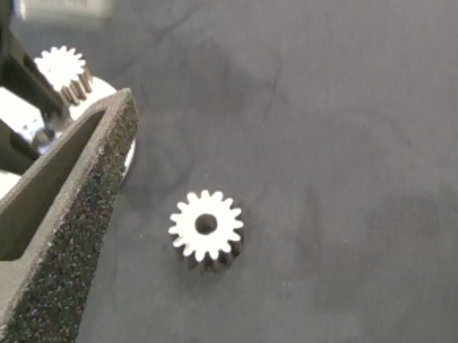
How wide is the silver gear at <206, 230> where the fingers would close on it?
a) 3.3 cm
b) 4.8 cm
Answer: b
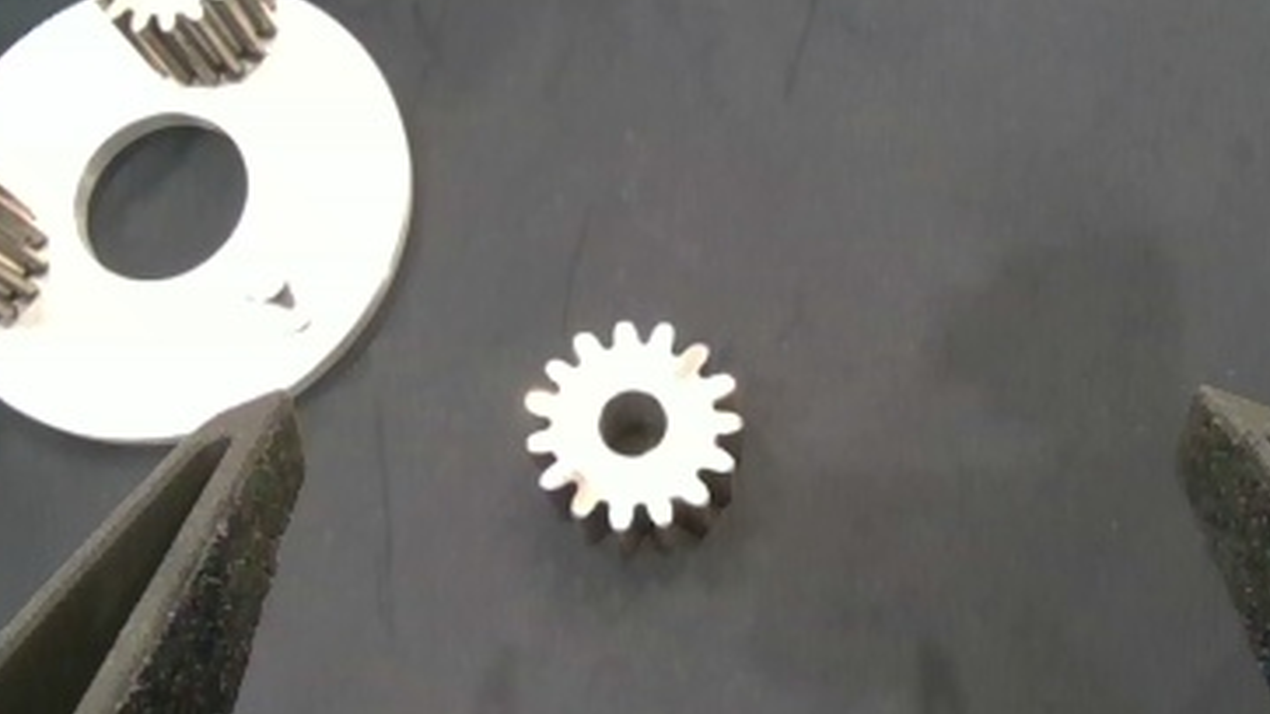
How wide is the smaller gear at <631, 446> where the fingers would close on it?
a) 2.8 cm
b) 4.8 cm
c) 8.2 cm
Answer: b
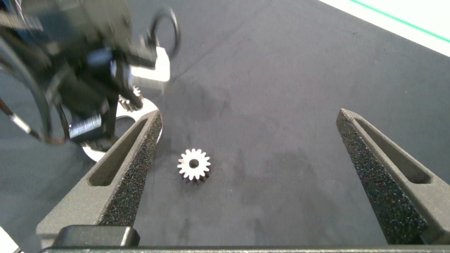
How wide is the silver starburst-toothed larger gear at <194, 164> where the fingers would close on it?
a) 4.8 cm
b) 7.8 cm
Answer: a
